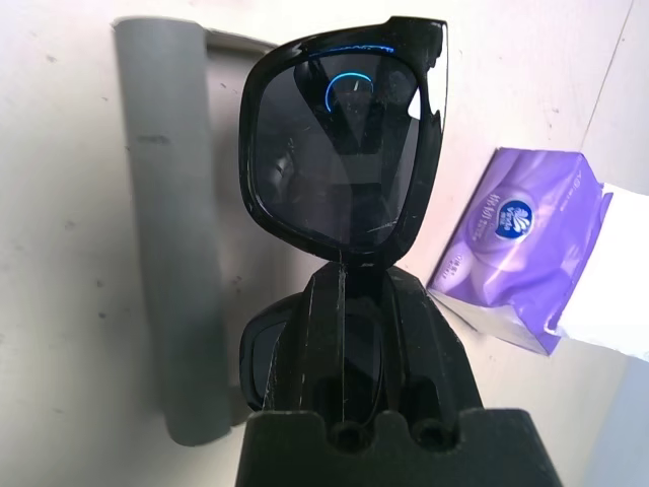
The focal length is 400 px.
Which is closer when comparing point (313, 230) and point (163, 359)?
point (313, 230)

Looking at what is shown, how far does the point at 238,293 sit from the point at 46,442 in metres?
0.088

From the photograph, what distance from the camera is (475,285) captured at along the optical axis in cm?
25.2

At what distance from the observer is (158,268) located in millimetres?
132

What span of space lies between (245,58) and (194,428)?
14.4 centimetres

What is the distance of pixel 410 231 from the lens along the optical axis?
0.111 meters

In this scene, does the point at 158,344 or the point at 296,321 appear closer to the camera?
the point at 296,321

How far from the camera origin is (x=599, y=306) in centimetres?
25.1

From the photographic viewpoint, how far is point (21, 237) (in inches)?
4.84

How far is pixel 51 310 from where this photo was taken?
0.133 meters

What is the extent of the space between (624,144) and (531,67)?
27.8 cm

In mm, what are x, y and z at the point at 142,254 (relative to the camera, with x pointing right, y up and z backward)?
(-63, -4, -144)

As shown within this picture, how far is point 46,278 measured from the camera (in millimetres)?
130

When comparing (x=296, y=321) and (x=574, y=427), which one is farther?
(x=574, y=427)

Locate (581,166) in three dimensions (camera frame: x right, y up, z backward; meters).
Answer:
(0.167, 0.048, -0.252)

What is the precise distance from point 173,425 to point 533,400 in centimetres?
49.4

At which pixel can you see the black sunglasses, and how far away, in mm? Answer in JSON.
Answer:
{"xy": [341, 152], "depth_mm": 106}

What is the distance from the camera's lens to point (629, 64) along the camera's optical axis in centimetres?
42.5
